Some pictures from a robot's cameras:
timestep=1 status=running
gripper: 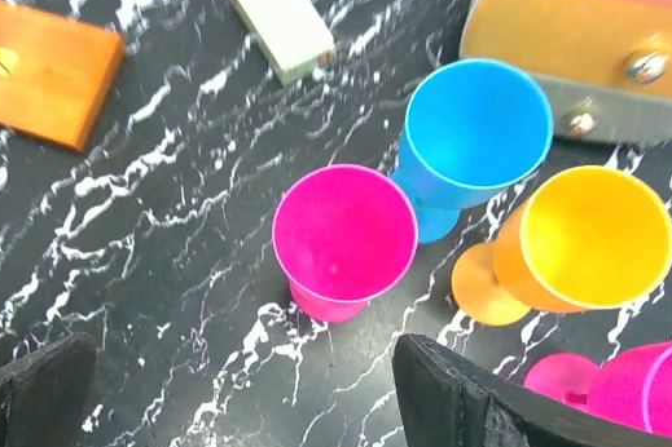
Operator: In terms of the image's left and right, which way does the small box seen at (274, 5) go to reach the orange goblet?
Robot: right
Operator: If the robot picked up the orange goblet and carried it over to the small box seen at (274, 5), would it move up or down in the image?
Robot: up
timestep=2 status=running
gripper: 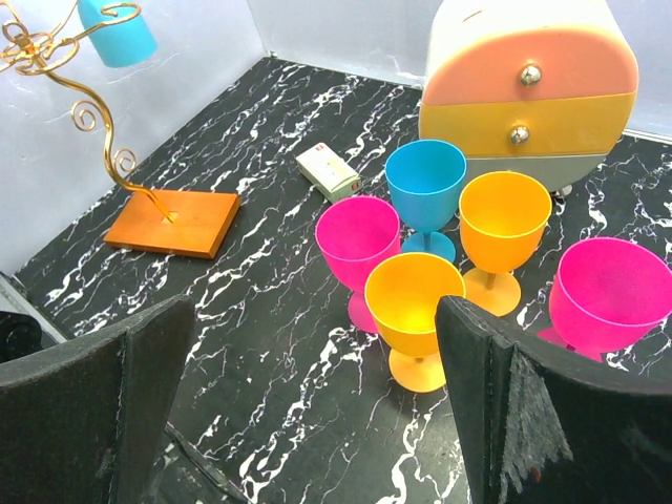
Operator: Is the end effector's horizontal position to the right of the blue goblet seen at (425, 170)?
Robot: no
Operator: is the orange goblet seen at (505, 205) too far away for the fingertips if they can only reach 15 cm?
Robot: yes
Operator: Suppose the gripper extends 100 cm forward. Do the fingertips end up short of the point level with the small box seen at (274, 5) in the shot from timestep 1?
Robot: no
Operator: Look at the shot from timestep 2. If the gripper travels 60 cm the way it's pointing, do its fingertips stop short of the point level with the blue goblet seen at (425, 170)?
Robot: no
